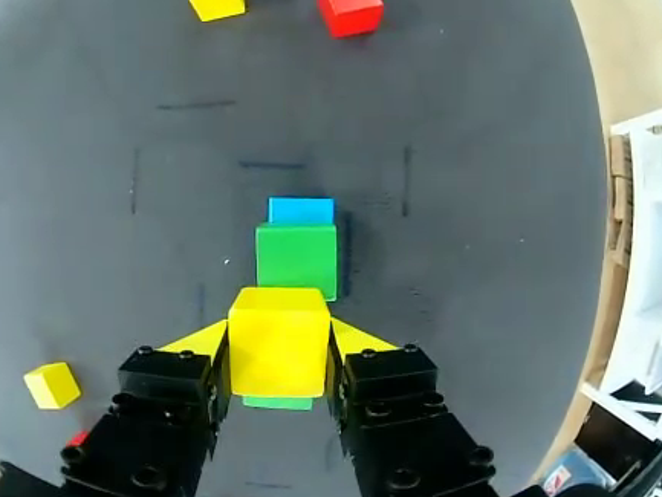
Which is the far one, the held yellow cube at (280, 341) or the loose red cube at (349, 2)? loose red cube
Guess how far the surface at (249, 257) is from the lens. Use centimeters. 17.8
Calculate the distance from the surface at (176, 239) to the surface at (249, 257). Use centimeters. 4.6
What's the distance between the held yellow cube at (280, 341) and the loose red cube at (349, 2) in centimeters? 16.9
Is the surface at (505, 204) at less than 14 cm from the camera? no
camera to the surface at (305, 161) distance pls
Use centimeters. 17.4
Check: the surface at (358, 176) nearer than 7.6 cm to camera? no
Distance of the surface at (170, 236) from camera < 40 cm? yes
